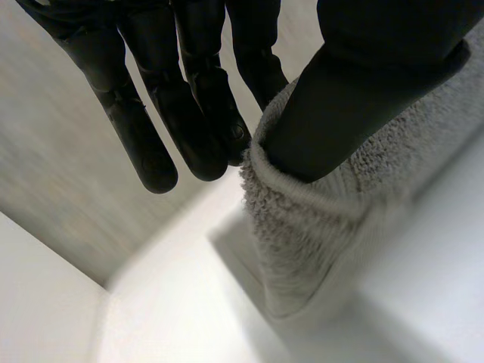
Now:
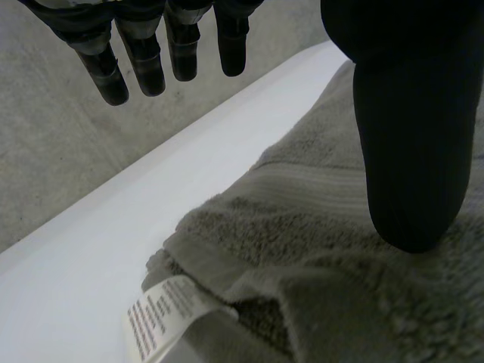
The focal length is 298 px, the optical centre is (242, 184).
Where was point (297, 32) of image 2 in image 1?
out of view
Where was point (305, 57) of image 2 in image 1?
out of view
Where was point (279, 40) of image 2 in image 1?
out of view
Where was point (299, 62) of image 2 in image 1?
out of view
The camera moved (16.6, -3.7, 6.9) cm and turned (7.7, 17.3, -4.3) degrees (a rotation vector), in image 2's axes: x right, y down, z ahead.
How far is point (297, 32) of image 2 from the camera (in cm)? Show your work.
In image 1: out of view, so can't triangulate
Estimated depth ≈ 90.7 cm
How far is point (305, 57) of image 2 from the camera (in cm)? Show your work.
In image 1: out of view, so can't triangulate
Estimated depth ≈ 79.0 cm
